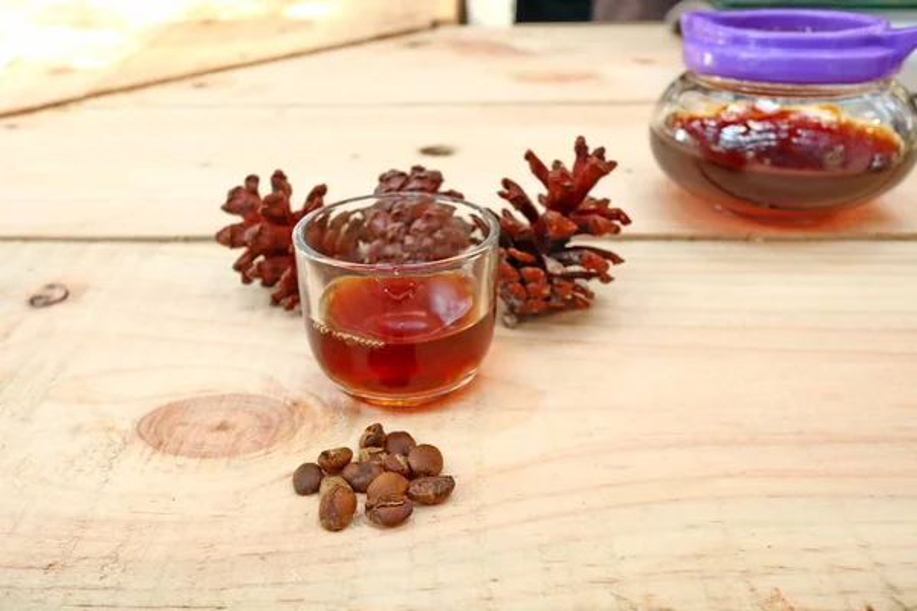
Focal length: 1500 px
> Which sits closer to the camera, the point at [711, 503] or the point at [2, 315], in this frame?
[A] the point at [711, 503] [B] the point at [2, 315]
[A]
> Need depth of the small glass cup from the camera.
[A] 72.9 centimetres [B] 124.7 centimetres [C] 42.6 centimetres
[C]
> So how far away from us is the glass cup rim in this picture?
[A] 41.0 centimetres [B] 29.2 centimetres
[A]
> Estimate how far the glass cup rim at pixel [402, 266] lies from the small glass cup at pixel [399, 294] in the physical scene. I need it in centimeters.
1.8 centimetres
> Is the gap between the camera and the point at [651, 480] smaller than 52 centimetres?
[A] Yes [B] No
[A]
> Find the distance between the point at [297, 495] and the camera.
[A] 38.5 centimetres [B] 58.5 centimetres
[A]
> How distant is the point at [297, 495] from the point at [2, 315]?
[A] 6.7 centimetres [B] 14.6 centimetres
[B]
